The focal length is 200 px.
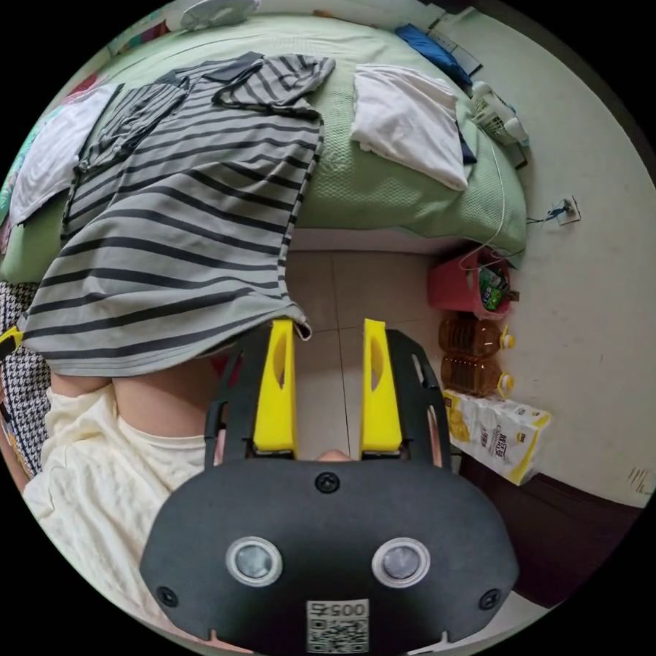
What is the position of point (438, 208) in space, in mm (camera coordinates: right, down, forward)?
(243, -264, 362)

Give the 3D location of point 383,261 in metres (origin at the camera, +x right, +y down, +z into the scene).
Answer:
(0.253, -0.305, 0.880)

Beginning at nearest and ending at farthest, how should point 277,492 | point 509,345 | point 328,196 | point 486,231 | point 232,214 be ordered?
point 277,492 < point 232,214 < point 328,196 < point 486,231 < point 509,345

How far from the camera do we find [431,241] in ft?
2.324

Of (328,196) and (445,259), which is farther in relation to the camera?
(445,259)

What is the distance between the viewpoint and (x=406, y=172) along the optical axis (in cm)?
32.1

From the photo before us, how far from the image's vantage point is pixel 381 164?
0.307 meters

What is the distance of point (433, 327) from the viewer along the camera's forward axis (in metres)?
0.980

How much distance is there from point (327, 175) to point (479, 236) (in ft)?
1.502

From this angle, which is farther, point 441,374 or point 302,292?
point 441,374

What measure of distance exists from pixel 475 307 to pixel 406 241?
14.81 inches

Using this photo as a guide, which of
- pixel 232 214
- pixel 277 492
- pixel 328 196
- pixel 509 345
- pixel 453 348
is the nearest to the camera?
pixel 277 492

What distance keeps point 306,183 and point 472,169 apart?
44.5 cm

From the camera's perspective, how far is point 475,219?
1.293 feet

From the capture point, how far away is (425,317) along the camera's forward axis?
0.963 meters

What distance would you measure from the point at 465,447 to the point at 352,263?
1103 mm

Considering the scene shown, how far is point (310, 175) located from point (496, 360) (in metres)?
1.056

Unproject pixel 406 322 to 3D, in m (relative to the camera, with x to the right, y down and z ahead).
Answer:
(0.379, -0.027, 0.932)

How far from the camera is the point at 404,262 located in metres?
0.910

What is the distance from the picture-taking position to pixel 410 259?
0.917m

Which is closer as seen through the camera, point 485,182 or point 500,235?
point 485,182

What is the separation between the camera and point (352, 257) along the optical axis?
84.0cm

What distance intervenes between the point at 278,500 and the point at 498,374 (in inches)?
42.96
